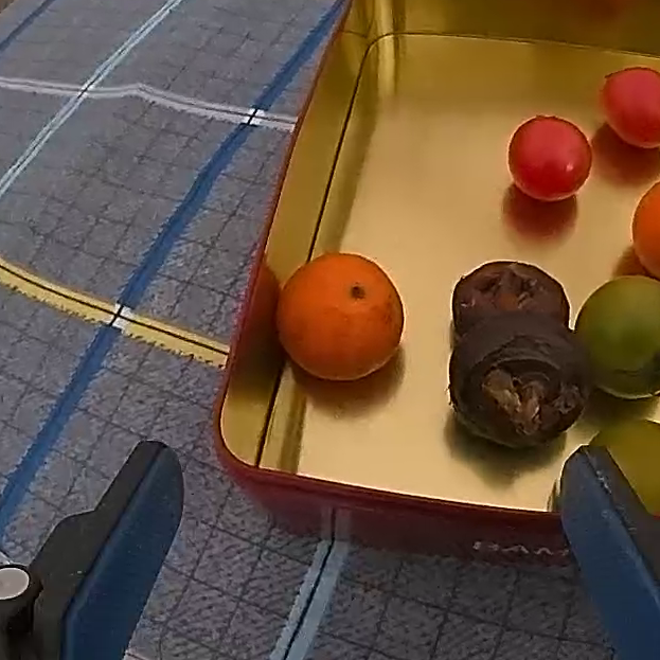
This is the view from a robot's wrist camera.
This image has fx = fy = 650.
Measured against the cloth near (74, 186), the green fruit near (632, 330) falls to the right in the image.
For it to be horizontally centred in the picture, the small dark fruit near (503, 286) would have to travel to the left.
camera-frame move from the dark brown fruit near (521, 368) to the cloth near (74, 186): 0.17 m left, 0.06 m up and 0.10 m forward
Toward the cloth near (74, 186), the small dark fruit near (503, 286) must move in the image in this vertical direction: up.
Toward the green fruit near (632, 330), the cloth near (74, 186) must move in the image in this vertical direction: down.
the cloth near (74, 186) is the destination; in depth from the camera, the green fruit near (632, 330) goes farther
